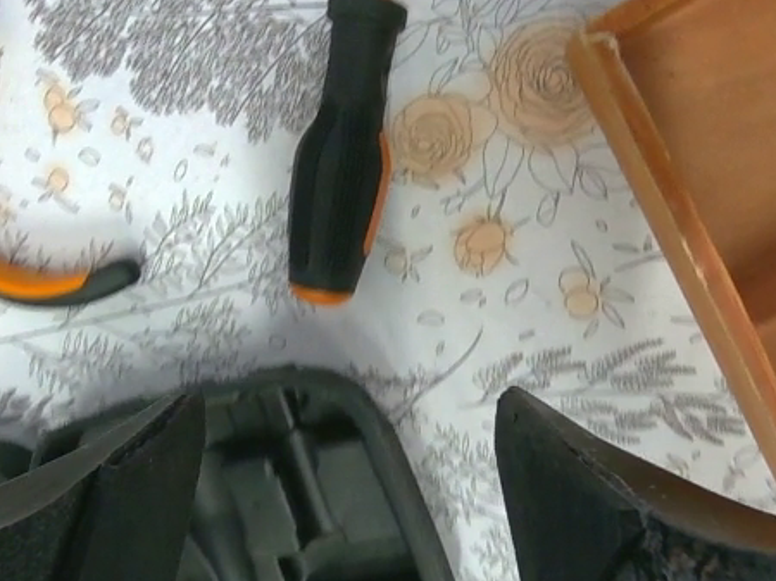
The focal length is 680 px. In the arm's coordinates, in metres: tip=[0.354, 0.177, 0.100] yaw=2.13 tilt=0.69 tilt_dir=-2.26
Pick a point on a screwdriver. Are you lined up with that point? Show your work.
Screwdriver: at (342, 156)
Spot straight below the gripper: (419, 315)
Error right in the picture ≈ -0.020 m
Error up in the picture ≈ 0.054 m
Picture right, in the arm's axes = (cos(yaw), sin(yaw)) = (cos(2.13), sin(2.13)) = (-0.531, 0.848)
Picture up, in the arm's axes = (-sin(yaw), cos(yaw)) = (-0.848, -0.531)
Move = error right · picture right + error up · picture up = -0.020 · (-0.531, 0.848) + 0.054 · (-0.848, -0.531) = (-0.035, -0.046) m
New position = tip + move = (0.354, 0.177) + (-0.035, -0.046) = (0.319, 0.131) m
Length of the move = √((-0.035)² + (-0.046)²) = 0.058 m
Lined up (within 0.02 m)? 0.058 ≥ 0.02, so no
